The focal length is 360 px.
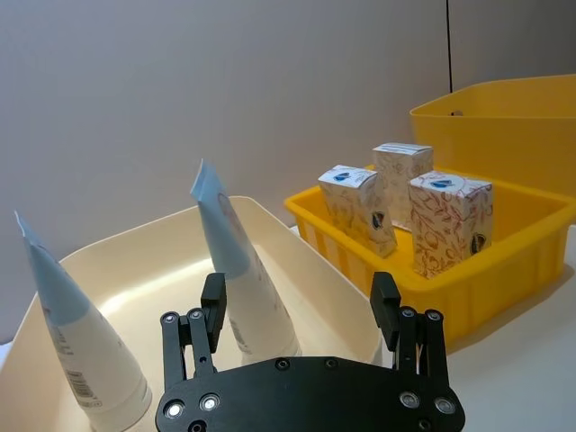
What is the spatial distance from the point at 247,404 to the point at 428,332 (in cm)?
8.2

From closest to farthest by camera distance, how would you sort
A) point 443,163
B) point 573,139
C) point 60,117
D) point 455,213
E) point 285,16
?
1. point 455,213
2. point 573,139
3. point 60,117
4. point 285,16
5. point 443,163

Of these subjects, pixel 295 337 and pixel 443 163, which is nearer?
pixel 295 337

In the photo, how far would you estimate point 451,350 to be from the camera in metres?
0.273

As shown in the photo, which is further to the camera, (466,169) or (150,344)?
(466,169)

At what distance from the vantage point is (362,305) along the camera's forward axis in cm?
23.7

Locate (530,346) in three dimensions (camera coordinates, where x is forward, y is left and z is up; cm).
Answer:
(25.9, -18.0, -9.5)

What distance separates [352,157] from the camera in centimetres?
53.7

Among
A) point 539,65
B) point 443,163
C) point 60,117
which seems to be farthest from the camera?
point 539,65

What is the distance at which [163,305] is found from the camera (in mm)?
416

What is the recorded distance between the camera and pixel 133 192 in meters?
0.432

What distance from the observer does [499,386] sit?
9.39 inches

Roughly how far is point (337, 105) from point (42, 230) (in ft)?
1.334

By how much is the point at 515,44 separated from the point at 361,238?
48.8cm

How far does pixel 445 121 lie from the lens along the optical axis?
0.448 meters

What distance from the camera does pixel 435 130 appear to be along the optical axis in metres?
0.470

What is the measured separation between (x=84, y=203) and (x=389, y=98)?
441 mm

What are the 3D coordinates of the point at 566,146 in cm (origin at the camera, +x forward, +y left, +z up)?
(35.0, -27.9, 7.2)

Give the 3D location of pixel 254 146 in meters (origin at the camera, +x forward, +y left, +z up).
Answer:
(0.472, 0.044, 0.095)

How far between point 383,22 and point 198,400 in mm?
525

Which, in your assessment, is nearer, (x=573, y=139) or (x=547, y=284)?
(x=547, y=284)

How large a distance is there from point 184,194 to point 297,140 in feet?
0.555

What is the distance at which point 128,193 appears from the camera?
0.430 metres
